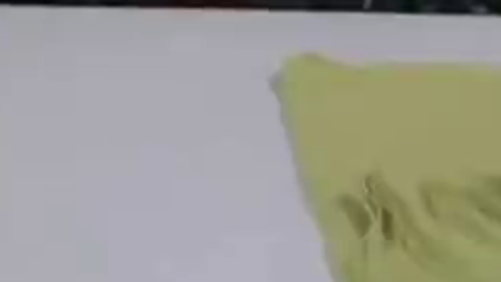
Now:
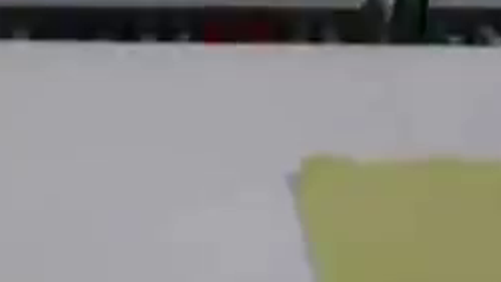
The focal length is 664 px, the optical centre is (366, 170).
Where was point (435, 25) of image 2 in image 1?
[424, 4]
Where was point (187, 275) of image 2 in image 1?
out of view
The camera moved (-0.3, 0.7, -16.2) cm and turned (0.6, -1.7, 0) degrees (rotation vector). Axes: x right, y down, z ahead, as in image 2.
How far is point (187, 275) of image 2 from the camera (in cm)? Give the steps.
In image 1: out of view, so can't triangulate
Estimated depth: about 37.3 cm
